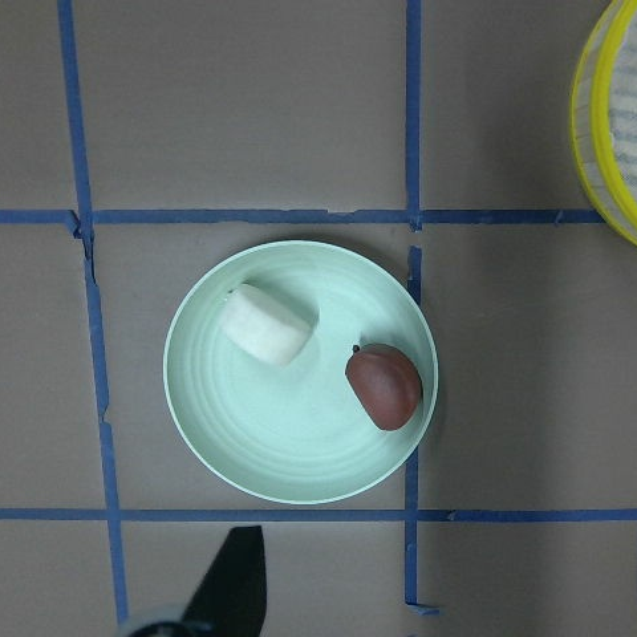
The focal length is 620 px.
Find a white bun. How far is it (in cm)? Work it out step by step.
Position in the image: (271, 325)
Edges: (224, 303), (301, 351)
Span in pixels = sqrt((301 - 224)**2 + (351 - 303)**2) = 91 px
True span ~ 6.3 cm
Distance = focal length * true span / span in pixels = 620 * 6.3 / 91 = 42.9 cm
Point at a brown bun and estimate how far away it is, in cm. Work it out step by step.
Position in the image: (385, 385)
Edges: (365, 346), (409, 419)
Span in pixels = sqrt((409 - 365)**2 + (419 - 346)**2) = 85 px
True span ~ 6.1 cm
Distance = focal length * true span / span in pixels = 620 * 6.1 / 85 = 44.5 cm
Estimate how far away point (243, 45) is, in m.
0.431
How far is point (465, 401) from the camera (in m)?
0.485
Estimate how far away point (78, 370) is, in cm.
47.8
